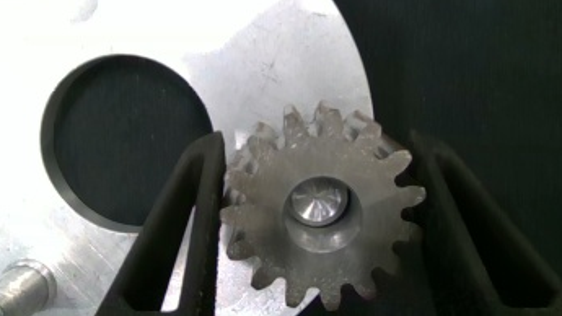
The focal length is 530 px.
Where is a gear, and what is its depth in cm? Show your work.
Pixel: (316, 197)
Edge pixels: (233, 158), (391, 247)
Size in pixels = sqrt((391 - 233)^2 + (247 - 158)^2) = 181 px
Physical size ≈ 3.6 cm
Depth = focal length * physical size / size in pixels = 530 * 3.6 / 181 = 10.5 cm
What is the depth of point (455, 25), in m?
0.141
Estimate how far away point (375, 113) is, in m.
0.147
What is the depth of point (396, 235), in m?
0.105
